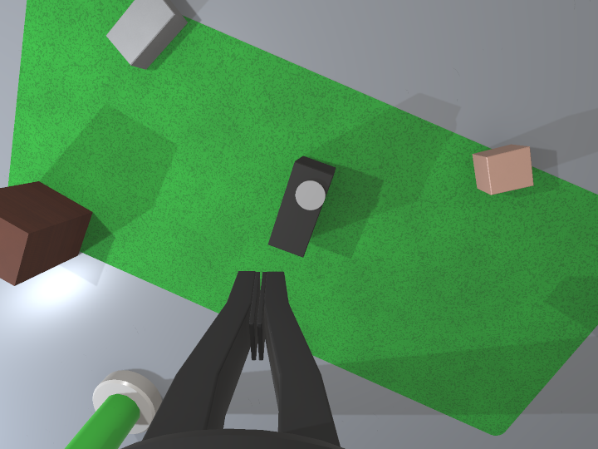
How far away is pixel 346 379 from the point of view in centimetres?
39.2

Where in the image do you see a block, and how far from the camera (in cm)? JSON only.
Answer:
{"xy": [503, 169], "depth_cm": 27.0}

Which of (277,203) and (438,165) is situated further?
(277,203)

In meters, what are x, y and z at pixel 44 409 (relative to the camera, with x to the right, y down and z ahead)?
(-0.378, 0.274, 0.483)

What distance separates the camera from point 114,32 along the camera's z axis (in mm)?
290

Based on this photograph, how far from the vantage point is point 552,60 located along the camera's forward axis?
271 mm

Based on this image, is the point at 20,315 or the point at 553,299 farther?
the point at 20,315

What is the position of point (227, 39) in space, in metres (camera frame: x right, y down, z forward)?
(-0.067, -0.171, 0.302)

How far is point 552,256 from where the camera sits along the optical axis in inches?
12.45

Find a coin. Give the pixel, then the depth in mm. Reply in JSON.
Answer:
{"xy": [310, 194], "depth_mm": 275}

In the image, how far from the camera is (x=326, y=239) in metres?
0.344

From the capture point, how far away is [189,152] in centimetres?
33.8

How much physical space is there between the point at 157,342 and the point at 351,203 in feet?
0.995

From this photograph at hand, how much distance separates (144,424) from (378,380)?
12.40 inches

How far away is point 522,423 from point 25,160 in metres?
0.642

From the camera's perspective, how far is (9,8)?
0.322 metres

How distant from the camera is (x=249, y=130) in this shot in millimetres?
323

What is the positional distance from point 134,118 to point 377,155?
250 mm

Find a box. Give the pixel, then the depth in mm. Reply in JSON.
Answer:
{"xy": [295, 216], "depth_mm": 285}

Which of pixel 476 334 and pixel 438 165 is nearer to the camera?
pixel 438 165
